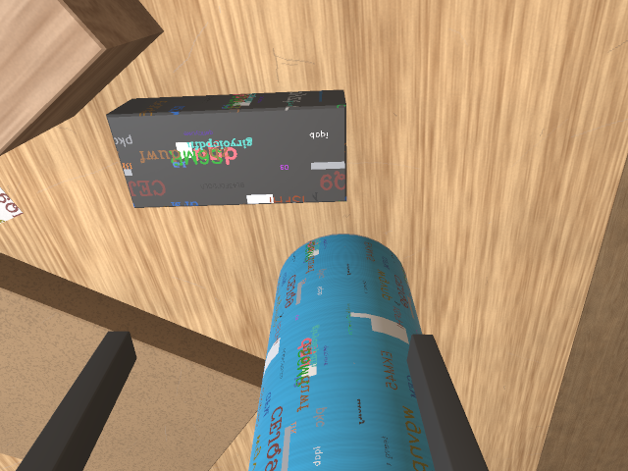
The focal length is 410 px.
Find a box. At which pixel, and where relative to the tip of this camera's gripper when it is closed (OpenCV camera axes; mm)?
(233, 148), offset (-18, -63, 37)

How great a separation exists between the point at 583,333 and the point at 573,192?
62.02 inches

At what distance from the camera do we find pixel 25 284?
0.204 meters

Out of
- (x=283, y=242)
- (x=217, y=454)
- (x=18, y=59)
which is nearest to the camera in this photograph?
(x=18, y=59)

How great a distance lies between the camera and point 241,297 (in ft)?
0.733

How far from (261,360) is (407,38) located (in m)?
0.185

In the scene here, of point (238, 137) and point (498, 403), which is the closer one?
point (238, 137)

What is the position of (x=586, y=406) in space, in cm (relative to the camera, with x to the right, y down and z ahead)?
(110.5, 69.5, 167.9)

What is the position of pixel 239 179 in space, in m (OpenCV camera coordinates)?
(-0.029, -0.022, 0.159)

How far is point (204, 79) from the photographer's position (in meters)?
0.165

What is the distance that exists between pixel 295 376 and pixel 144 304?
0.130 metres

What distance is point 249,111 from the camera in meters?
0.146

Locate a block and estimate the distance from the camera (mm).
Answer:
[63,58], 115 mm

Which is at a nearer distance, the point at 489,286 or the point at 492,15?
the point at 492,15

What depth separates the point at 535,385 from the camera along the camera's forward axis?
0.255 metres

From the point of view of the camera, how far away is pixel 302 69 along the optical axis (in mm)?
162

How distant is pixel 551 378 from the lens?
251 millimetres

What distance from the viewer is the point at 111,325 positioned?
0.694ft

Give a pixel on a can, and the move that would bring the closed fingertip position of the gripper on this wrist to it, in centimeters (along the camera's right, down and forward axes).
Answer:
(340, 364), offset (2.0, 0.9, 1.3)

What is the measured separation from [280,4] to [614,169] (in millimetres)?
157
